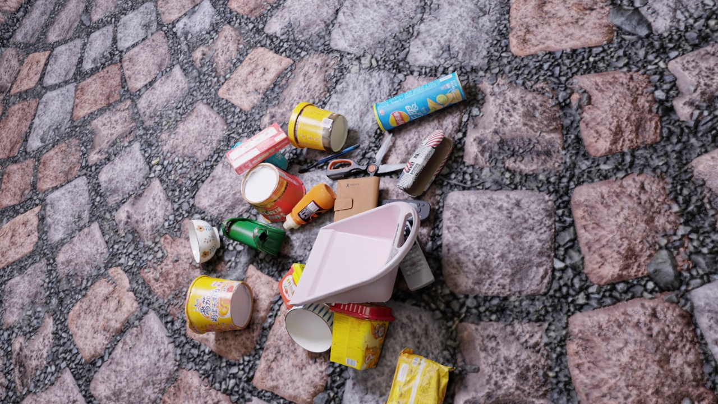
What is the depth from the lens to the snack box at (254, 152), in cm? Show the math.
Edges: (231, 166), (285, 133)
Real size across the view ≈ 15.7 cm
Size in pixels = √((285 - 231)² + (166 - 133)²) = 63 px
Focal length ≈ 510 px
Depth = focal length × real size / size in pixels = 510 × 15.7 / 63 = 127.1 cm
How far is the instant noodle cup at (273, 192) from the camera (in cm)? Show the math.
Edges: (247, 171), (293, 207)
Real size across the view ≈ 14.6 cm
Size in pixels = √((293 - 247)² + (207 - 171)²) = 58 px
Depth = focal length × real size / size in pixels = 510 × 14.6 / 58 = 128.4 cm
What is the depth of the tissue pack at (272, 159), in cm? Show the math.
Edges: (235, 143), (288, 164)
Real size across the view ≈ 14.8 cm
Size in pixels = √((288 - 235)² + (164 - 143)²) = 57 px
Depth = focal length × real size / size in pixels = 510 × 14.8 / 57 = 132.4 cm
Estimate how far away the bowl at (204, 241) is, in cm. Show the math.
Edges: (201, 219), (201, 263)
Real size across the view ≈ 11.2 cm
Size in pixels = 263 - 219 = 44 px
Depth = focal length × real size / size in pixels = 510 × 11.2 / 44 = 129.8 cm
